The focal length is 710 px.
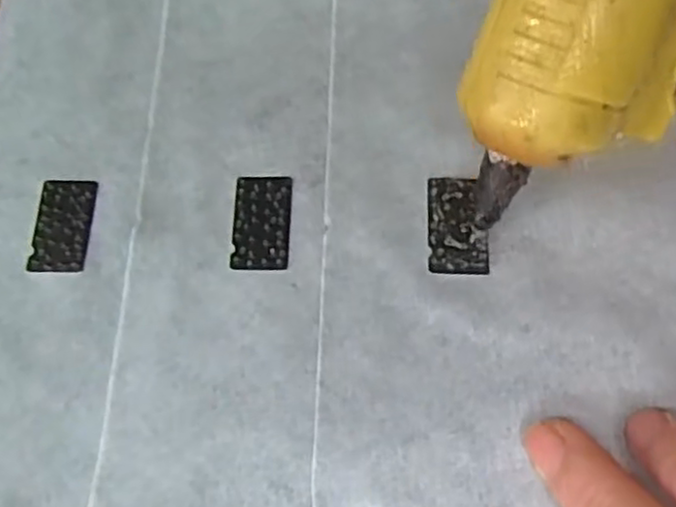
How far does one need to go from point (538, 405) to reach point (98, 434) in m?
0.11

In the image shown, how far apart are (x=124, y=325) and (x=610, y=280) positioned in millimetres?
130

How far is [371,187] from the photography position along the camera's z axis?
20.2 cm

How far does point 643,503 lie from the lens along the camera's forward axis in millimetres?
147

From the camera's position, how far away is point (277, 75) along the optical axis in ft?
0.72

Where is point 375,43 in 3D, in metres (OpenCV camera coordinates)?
(0.012, -0.066, 0.222)

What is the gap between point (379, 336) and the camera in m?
0.19

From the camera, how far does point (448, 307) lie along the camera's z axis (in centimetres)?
18.7

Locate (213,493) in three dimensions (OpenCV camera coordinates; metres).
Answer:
(-0.030, 0.058, 0.172)

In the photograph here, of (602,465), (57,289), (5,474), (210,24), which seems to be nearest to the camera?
(602,465)

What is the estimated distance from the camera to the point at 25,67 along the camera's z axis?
22.8 centimetres

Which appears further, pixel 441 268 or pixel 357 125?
pixel 357 125

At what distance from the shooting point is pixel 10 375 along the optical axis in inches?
7.36

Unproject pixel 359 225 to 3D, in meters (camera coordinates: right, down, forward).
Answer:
(0.006, -0.008, 0.197)

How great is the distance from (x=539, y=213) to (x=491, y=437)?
62mm

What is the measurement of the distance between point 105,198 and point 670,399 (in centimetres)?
16.2

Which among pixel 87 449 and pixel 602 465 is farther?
pixel 87 449

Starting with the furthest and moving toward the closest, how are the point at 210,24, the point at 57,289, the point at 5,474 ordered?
the point at 210,24 → the point at 57,289 → the point at 5,474

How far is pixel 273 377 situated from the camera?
0.602ft

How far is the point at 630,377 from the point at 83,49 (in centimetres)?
19.0

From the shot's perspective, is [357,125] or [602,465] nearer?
[602,465]

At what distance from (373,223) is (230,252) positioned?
0.04 meters

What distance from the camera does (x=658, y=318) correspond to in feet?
0.60
